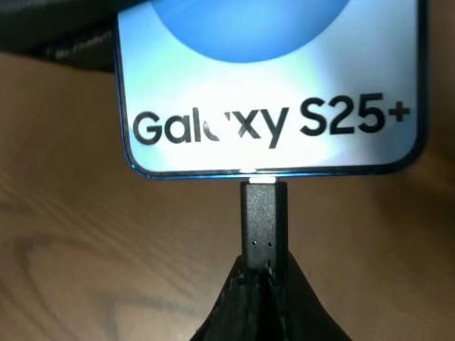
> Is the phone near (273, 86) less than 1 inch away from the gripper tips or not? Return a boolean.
False
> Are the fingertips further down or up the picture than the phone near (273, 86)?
Down
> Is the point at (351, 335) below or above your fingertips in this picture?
Below
